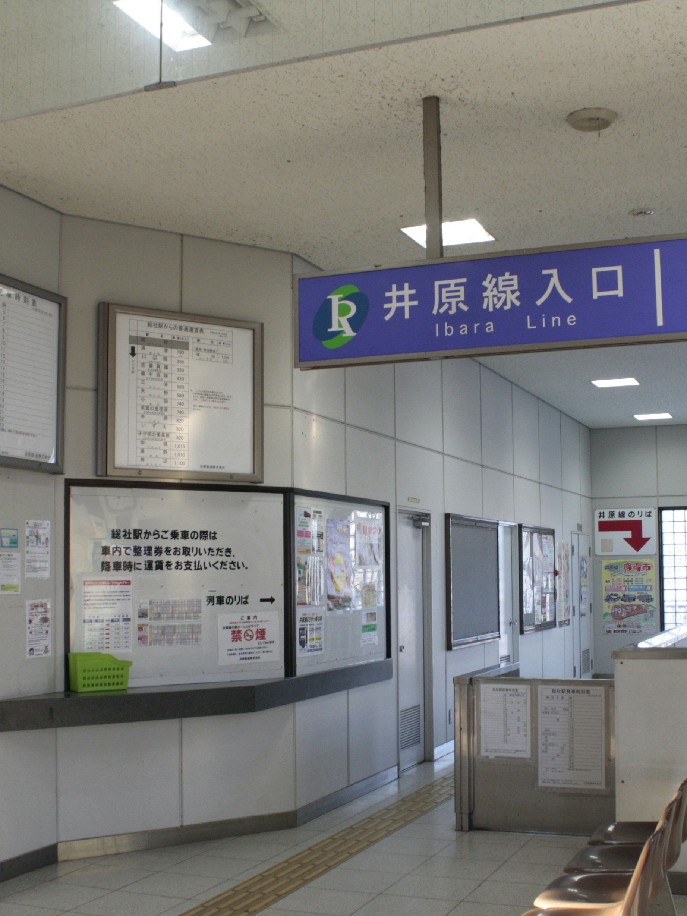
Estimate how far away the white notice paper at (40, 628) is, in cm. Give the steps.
Edges: (38, 599), (39, 657)
Real size ≈ 28.0 cm
Size in the image = √((39 − 38)² + (657 − 599)²) = 58 px
Focal length ≈ 1020 px
Distance = focal length × real size / size in the image = 1020 × 28.0 / 58 = 492.4 cm
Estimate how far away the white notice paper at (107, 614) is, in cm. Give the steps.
Edges: (106, 577), (106, 652)
Real size ≈ 38.4 cm
Size in the image = 652 − 577 = 75 px
Distance = focal length × real size / size in the image = 1020 × 38.4 / 75 = 522.2 cm
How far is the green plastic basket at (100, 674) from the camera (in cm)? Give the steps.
Edges: (69, 668), (132, 665)
Real size ≈ 31.0 cm
Size in the image = √((132 − 69)² + (668 − 665)²) = 63 px
Distance = focal length × real size / size in the image = 1020 × 31.0 / 63 = 501.9 cm
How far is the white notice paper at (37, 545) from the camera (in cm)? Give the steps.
Edges: (37, 519), (37, 578)
Real size ≈ 28.4 cm
Size in the image = 578 − 519 = 59 px
Distance = focal length × real size / size in the image = 1020 × 28.4 / 59 = 491.0 cm
